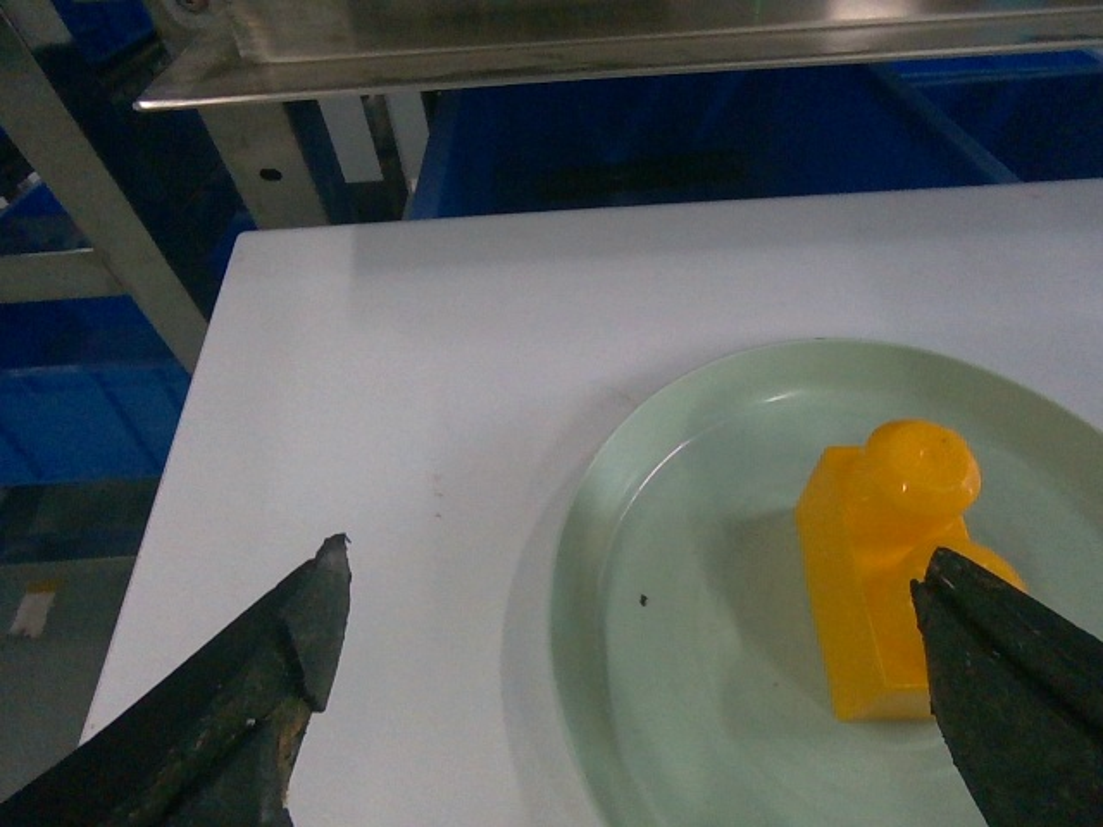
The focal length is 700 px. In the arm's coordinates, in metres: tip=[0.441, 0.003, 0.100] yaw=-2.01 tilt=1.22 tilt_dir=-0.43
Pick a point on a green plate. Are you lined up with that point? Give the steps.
Green plate: at (691, 684)
Where the gripper would land if lowered straight down: (628, 759)
Gap right in the image: about 0.018 m
Gap up in the image: about 0.018 m
Image right, in the arm's axes = (cos(yaw), sin(yaw)) = (cos(-2.01), sin(-2.01)) = (-0.425, -0.905)
Image up, in the arm's axes = (-sin(yaw), cos(yaw)) = (0.905, -0.425)
Move = gap right * image right + gap up * image up = 0.018 * (-0.425, -0.905) + 0.018 * (0.905, -0.425) = (0.009, -0.024) m
Goal = tip + move = (0.441, 0.003) + (0.009, -0.024) = (0.450, -0.021) m
Length of the move = sqrt(0.009^2 + (-0.024)^2) = 0.026 m
Lined up (within 0.02 m)? 0.026 >= 0.02, so no
